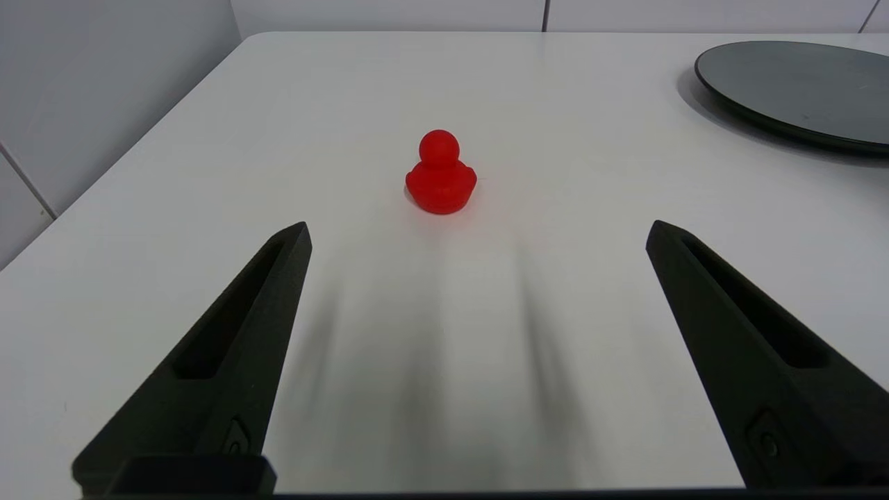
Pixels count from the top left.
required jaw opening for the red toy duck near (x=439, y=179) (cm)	3.8
